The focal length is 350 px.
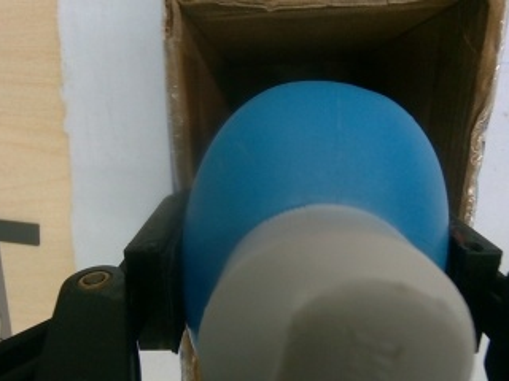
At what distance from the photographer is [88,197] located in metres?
0.307

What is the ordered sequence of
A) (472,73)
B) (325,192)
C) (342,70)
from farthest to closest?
1. (342,70)
2. (472,73)
3. (325,192)

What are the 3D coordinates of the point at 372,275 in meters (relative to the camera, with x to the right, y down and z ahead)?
(0.018, 0.013, 0.050)

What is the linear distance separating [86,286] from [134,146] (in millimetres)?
242

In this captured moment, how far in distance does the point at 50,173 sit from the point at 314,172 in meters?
0.310

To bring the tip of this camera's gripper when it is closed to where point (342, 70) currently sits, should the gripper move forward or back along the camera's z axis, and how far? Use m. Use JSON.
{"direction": "forward", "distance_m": 0.144}

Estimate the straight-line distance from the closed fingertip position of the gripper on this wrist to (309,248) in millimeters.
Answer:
58

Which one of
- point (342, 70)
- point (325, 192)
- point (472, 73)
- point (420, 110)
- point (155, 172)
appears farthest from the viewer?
point (155, 172)

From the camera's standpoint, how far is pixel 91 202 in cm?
30.7

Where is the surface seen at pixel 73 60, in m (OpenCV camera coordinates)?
(-0.147, -0.105, 0.282)

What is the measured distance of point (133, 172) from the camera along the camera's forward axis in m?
0.298

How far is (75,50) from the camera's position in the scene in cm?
28.0

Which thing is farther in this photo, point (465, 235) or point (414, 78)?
point (414, 78)

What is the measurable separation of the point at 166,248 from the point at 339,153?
0.139 feet

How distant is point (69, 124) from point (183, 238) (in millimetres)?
263

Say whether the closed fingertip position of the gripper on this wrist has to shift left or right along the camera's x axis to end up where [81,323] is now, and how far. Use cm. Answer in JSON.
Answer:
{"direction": "left", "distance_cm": 4.1}

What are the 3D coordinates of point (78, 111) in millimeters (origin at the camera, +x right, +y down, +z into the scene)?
(-147, -66, 290)

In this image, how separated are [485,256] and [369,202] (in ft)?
0.096

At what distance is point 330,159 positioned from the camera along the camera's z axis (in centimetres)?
7.3

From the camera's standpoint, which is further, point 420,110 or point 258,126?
point 420,110

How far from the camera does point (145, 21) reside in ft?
0.886

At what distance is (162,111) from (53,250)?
17.3 centimetres

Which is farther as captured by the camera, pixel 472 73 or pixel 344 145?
pixel 472 73

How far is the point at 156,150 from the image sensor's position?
292mm

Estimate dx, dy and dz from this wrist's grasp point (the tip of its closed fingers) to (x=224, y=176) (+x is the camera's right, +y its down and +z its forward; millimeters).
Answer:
(-18, -11, -36)

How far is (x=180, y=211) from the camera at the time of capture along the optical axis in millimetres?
91

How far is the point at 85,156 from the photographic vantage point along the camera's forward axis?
0.298m
